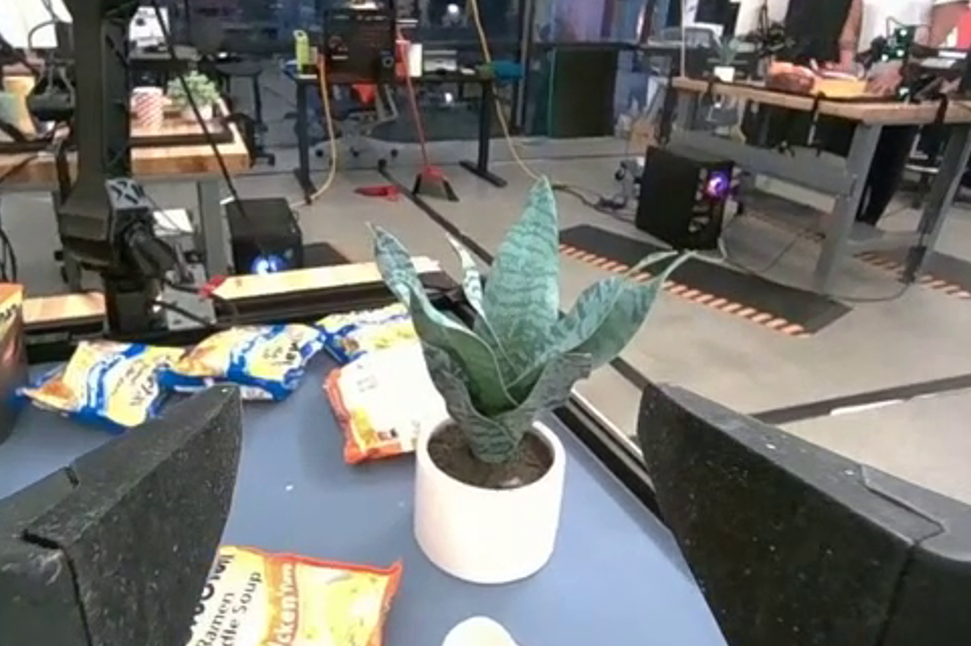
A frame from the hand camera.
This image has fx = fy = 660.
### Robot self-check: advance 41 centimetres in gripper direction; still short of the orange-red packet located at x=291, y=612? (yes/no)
no

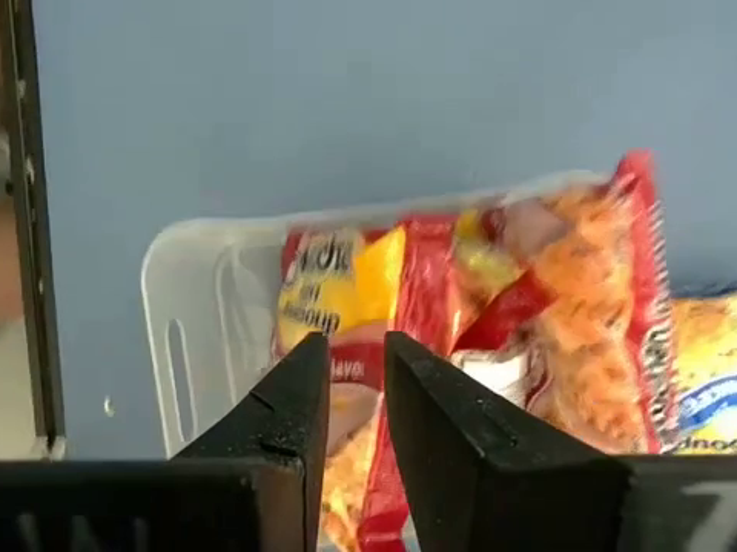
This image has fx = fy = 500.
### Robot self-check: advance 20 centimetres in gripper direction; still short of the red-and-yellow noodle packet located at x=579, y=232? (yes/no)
no

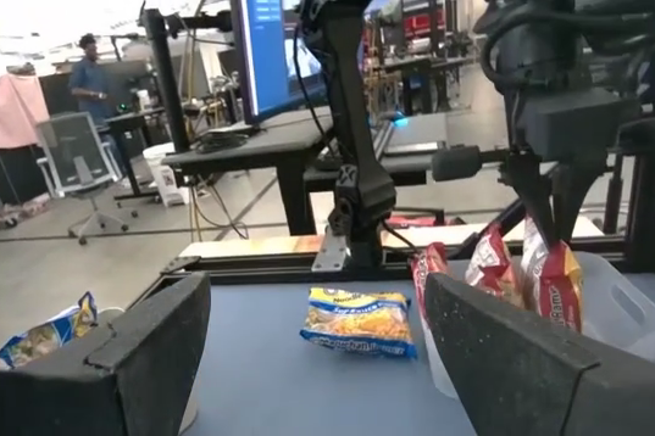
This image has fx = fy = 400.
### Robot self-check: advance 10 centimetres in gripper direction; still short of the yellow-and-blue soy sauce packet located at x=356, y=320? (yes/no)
yes

